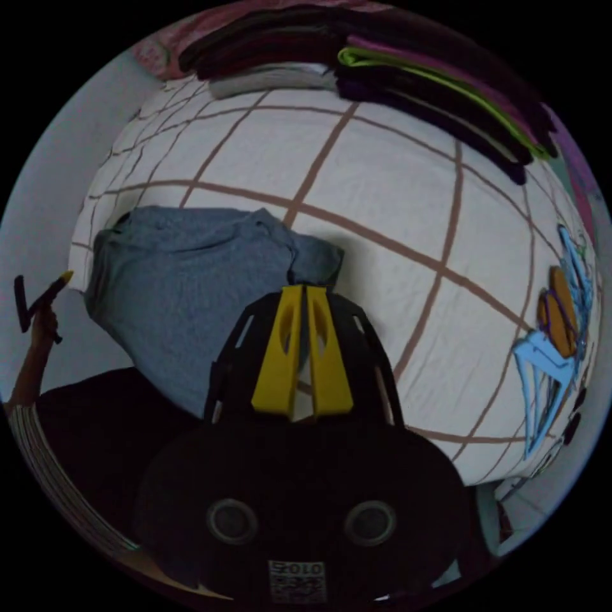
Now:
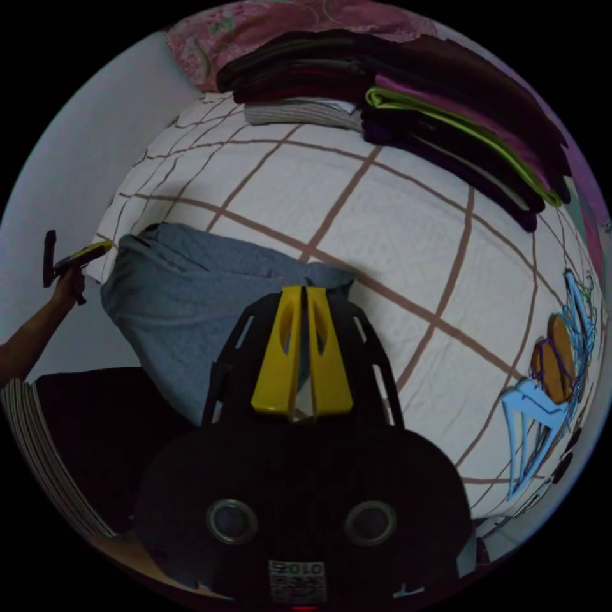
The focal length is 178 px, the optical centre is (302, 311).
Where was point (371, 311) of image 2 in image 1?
[372, 262]
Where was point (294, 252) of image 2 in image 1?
[279, 210]
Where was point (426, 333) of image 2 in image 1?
[434, 283]
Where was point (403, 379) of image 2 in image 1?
[416, 335]
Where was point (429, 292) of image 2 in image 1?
[431, 240]
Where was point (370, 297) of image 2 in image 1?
[368, 248]
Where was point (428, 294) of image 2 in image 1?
[430, 242]
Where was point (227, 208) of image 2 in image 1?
[200, 179]
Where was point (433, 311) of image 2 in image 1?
[438, 259]
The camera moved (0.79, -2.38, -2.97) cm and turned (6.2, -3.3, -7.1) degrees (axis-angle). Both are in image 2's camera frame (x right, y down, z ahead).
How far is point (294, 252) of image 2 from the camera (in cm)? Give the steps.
Match in image 1: (279, 210)
Lens distortion: too large to triangulate
Depth by eye ≈ 25.9 cm
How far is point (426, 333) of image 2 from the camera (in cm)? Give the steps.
Match in image 1: (434, 283)
Lens distortion: too large to triangulate
Depth by eye ≈ 20.7 cm
